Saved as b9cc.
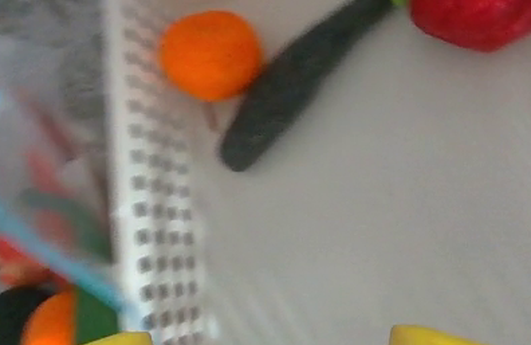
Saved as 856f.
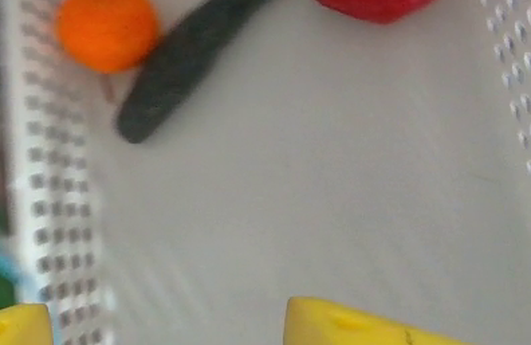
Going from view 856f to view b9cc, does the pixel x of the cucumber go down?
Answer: no
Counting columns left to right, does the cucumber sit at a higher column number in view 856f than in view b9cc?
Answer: no
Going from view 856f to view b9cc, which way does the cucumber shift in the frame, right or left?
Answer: right
